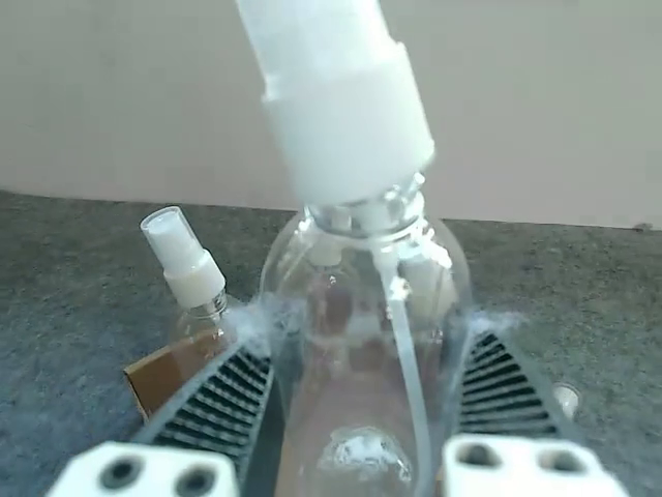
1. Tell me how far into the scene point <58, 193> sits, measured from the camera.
Approx. 49.0 cm
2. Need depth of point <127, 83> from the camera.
Approx. 39.3 cm
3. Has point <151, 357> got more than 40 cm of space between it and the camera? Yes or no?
No
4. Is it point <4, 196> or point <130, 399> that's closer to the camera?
Point <130, 399>
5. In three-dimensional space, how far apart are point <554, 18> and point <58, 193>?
Approx. 48.0 cm
